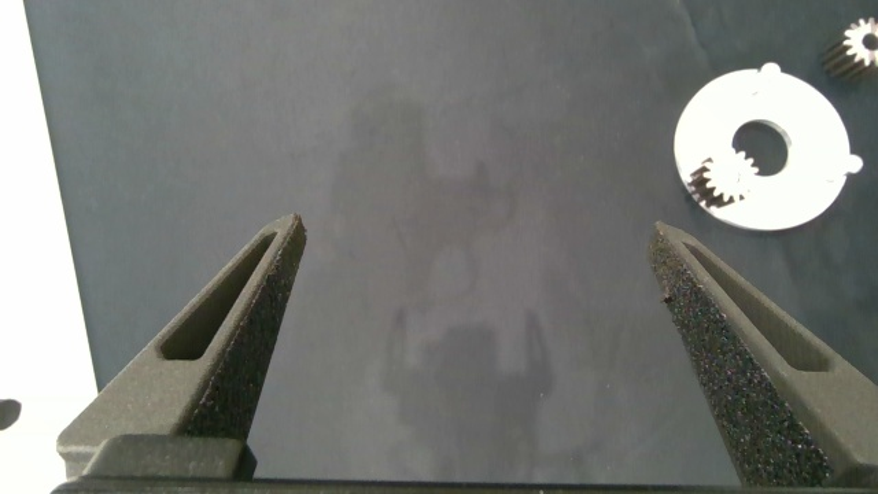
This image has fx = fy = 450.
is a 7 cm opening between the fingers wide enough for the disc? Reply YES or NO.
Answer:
NO.
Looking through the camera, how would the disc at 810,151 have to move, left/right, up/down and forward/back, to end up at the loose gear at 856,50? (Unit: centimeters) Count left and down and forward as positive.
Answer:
(-3, -8, -1)
